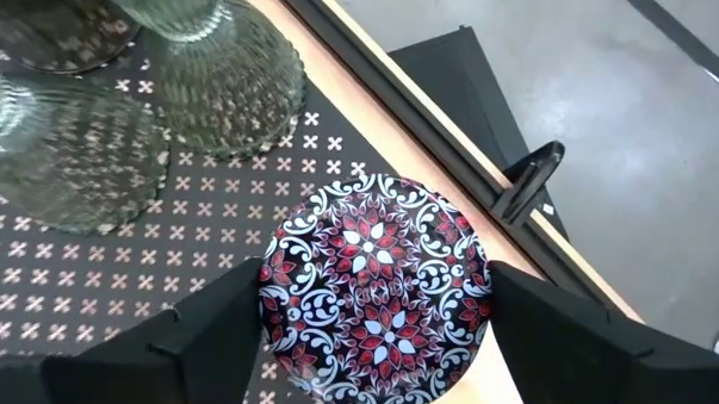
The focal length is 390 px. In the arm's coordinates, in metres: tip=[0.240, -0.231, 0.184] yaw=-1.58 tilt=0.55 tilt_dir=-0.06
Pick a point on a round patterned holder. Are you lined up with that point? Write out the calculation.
Round patterned holder: pixel (375, 279)
Where the gripper would land: (380, 278)
Gap right in the image ≈ -0.003 m
Gap up in the image ≈ 0.000 m
Image right, in the arm's axes = (cos(yaw), sin(yaw)) = (cos(-1.58), sin(-1.58)) = (-0.009, -1.000)
Image up, in the arm's axes = (-sin(yaw), cos(yaw)) = (1.000, -0.009)
Move = gap right · image right + gap up · image up = -0.003 · (-0.009, -1.000) + 0.000 · (1.000, -0.009) = (0.000, 0.003) m
New position = tip + move = (0.240, -0.231) + (0.000, 0.003) = (0.240, -0.228) m
Length of the move = √(0.000² + 0.003²) = 0.003 m
Lined up (within 0.02 m)? 0.003 < 0.02, so yes
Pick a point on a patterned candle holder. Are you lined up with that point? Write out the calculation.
Patterned candle holder: pixel (229, 73)
Where the gripper would land: (380, 278)
Gap right in the image ≈ -0.050 m
Gap up in the image ≈ 0.072 m
Image right, in the arm's axes = (cos(yaw), sin(yaw)) = (cos(-1.58), sin(-1.58)) = (-0.009, -1.000)
Image up, in the arm's axes = (-sin(yaw), cos(yaw)) = (1.000, -0.009)
Move = gap right · image right + gap up · image up = -0.050 · (-0.009, -1.000) + 0.072 · (1.000, -0.009) = (0.072, 0.049) m
New position = tip + move = (0.240, -0.231) + (0.072, 0.049) = (0.312, -0.182) m
Length of the move = √(0.072² + 0.049²) = 0.087 m
Lined up (within 0.02 m)? 0.087 ≥ 0.02, so no
